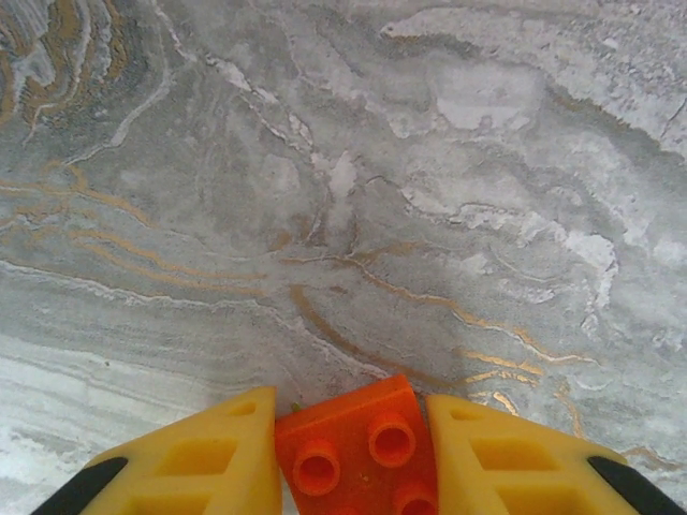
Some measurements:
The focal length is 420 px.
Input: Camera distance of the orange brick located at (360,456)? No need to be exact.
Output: Roughly 3 inches.
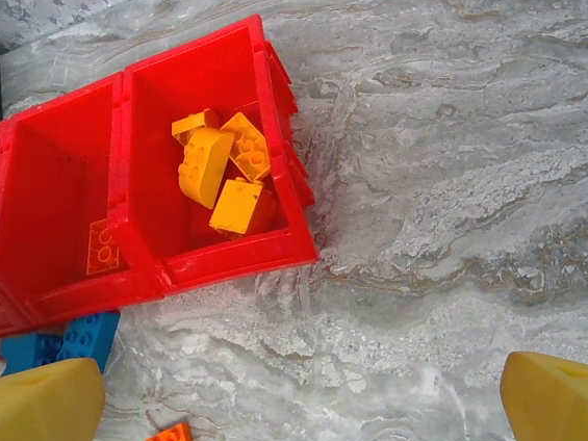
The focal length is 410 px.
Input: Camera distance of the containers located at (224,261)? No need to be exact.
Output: Roughly 11 inches.
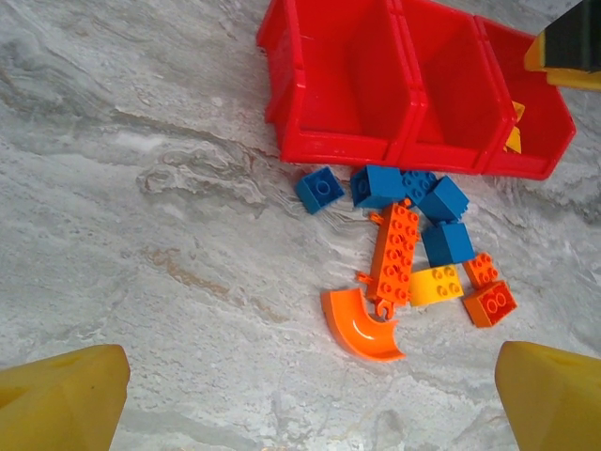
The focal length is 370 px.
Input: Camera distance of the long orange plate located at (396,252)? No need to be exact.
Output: Roughly 14 inches.
